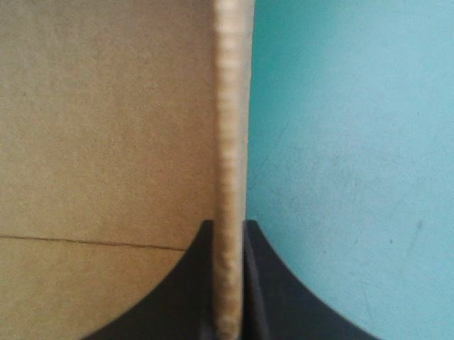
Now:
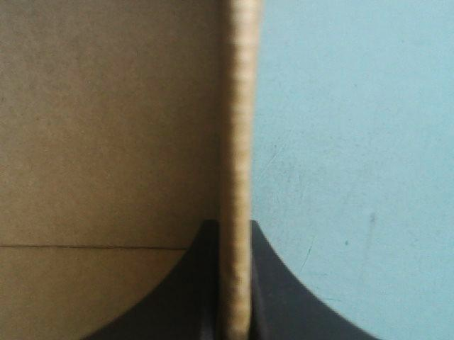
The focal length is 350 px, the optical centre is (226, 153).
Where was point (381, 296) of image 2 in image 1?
[419, 291]
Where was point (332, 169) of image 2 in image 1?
[386, 180]
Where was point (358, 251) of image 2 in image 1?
[402, 249]
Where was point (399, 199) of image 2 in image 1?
[450, 212]
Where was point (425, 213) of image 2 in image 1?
out of view
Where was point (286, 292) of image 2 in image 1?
on the gripper
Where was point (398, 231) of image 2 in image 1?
[445, 239]
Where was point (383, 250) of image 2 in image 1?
[427, 253]
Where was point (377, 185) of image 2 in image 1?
[428, 198]
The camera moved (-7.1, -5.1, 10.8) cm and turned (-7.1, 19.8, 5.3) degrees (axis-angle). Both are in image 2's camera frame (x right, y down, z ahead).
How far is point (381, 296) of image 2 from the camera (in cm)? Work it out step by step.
Same point in image 1: (419, 291)
Lens distortion: small
Corrected for the turn = (419, 291) rotated by (7.1, -19.8, -5.3) degrees = (286, 220)
Parallax in x = 286 − 381 = -95 px
Pixels from centre = 286 − 226 = 60 px
Depth = (focal length × move right − pixels from centre × move ahead) / parallax = (350 × (-7.1) − 60 × 10.8) / (-95) = (-2485 − 648) / (-95) = -3133 / (-95) = 33.0 cm
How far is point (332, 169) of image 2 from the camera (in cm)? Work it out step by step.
Same point in image 1: (386, 180)
Lens distortion: small
Corrected for the turn = (386, 180) rotated by (7.1, -19.8, -5.3) degrees = (255, 127)
Parallax in x = 255 − 332 = -77 px
Pixels from centre = 255 − 226 = 29 px
Depth = (focal length × move right − pixels from centre × move ahead) / parallax = (350 × (-7.1) − 29 × 10.8) / (-77) = (-2485 − 313.2) / (-77) = -2798.2 / (-77) = 36.3 cm
